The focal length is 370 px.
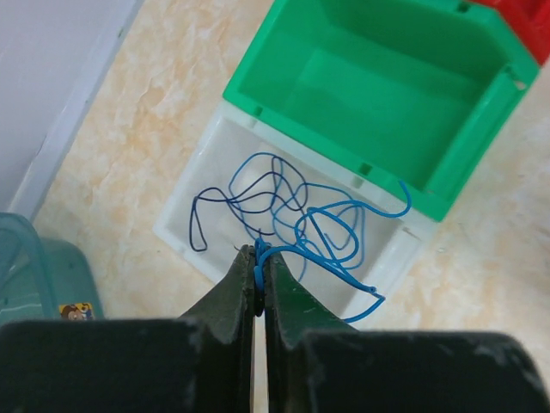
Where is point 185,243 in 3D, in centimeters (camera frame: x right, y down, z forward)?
(-7.1, 2.9, 28.9)

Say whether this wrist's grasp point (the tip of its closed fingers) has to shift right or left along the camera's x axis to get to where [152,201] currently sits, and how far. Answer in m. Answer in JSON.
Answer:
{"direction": "left", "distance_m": 0.128}

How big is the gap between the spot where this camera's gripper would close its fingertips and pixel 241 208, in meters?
0.202

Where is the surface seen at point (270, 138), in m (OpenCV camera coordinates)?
(-0.004, -0.048, 0.267)

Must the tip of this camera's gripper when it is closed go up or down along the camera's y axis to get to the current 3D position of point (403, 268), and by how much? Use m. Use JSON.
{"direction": "down", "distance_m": 0.025}

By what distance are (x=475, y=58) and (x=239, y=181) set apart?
0.209 m

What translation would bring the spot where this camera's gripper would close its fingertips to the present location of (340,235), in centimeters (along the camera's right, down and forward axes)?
(6.1, 0.5, 16.9)

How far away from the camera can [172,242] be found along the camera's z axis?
0.954ft

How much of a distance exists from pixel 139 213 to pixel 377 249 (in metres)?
0.254

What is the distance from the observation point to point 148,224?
398mm

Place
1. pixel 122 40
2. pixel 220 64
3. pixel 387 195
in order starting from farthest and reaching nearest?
pixel 122 40 > pixel 220 64 > pixel 387 195

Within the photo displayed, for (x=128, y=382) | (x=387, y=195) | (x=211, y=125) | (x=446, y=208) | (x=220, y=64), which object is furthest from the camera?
(x=220, y=64)

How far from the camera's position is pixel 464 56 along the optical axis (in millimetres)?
263

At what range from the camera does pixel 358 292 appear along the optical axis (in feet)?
0.904

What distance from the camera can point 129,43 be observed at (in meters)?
0.428

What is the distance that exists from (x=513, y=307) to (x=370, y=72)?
214 millimetres

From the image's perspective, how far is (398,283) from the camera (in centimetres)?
27.2

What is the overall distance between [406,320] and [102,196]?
347 mm

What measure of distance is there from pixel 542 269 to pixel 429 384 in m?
0.297

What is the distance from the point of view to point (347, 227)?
31.4 centimetres

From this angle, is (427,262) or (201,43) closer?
(427,262)

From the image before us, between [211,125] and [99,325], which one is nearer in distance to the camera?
[99,325]

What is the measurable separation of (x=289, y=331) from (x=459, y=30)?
0.246 m

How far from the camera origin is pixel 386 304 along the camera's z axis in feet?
0.999

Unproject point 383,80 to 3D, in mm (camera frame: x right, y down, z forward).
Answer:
(91, -106, 316)

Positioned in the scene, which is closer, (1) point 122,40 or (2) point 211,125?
(2) point 211,125

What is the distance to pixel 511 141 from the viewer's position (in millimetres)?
280
